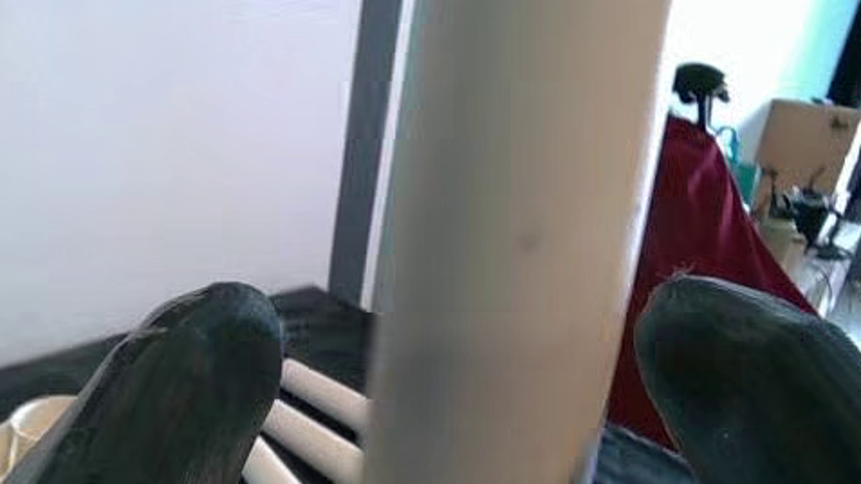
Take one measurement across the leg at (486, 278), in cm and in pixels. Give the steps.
Real span ≈ 3.1 cm
Endpoints: (388, 265), (627, 299)
Apparent span = √((627 − 388)² + (299 − 265)²) = 241 px
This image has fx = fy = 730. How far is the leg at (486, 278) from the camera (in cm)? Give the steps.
Distance = focal length × real span ÷ apparent span = 730 × 3.1 ÷ 241 = 9.4 cm
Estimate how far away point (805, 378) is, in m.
0.069
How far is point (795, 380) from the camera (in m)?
0.069
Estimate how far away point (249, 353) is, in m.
0.090
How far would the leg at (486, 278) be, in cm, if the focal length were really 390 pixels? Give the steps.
Distance = focal length × real span ÷ apparent span = 390 × 3.1 ÷ 241 = 5.0 cm
